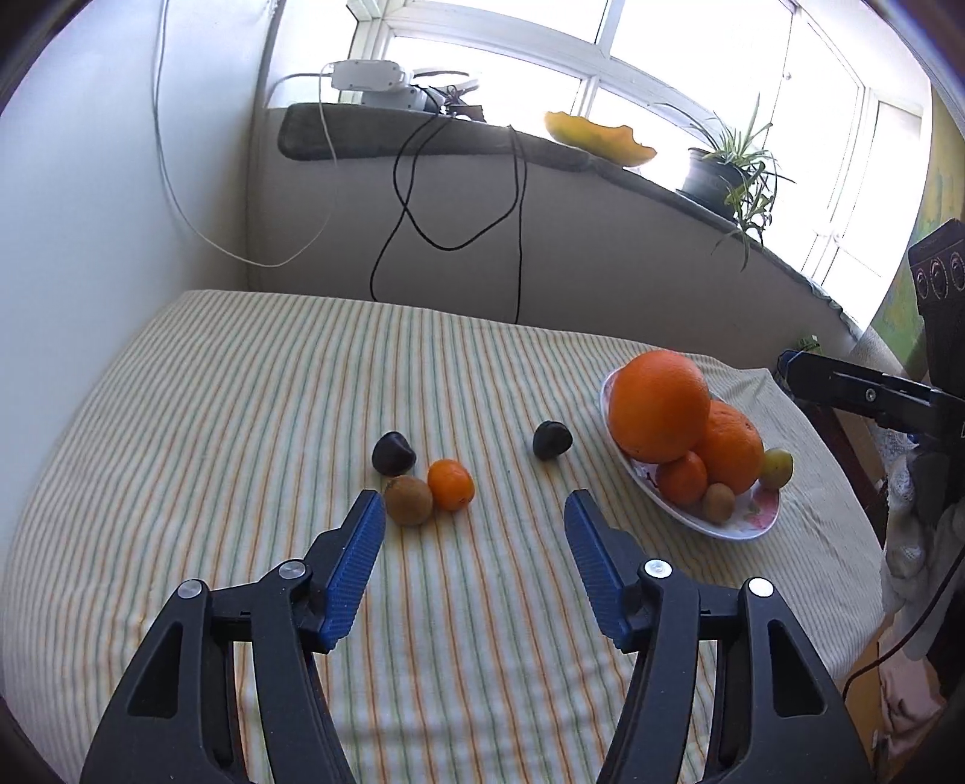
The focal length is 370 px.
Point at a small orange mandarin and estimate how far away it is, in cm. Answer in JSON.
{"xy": [451, 484], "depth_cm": 18.7}
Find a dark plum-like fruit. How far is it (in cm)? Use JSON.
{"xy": [394, 453], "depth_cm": 19.8}
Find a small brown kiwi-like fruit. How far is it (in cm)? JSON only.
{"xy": [409, 499], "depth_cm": 17.4}
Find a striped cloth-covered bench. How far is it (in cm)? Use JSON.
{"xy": [242, 392], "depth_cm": 21.8}
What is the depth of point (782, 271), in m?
0.55
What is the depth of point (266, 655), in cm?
4.7
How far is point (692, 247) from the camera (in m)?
0.52
